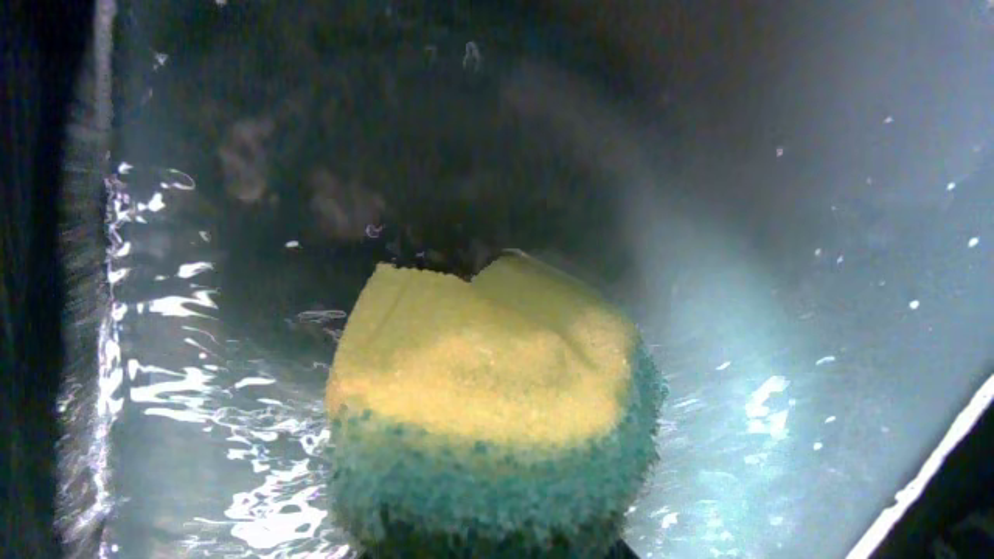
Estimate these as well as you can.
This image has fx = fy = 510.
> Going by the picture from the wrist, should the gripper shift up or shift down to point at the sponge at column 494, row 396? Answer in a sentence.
Shift up.
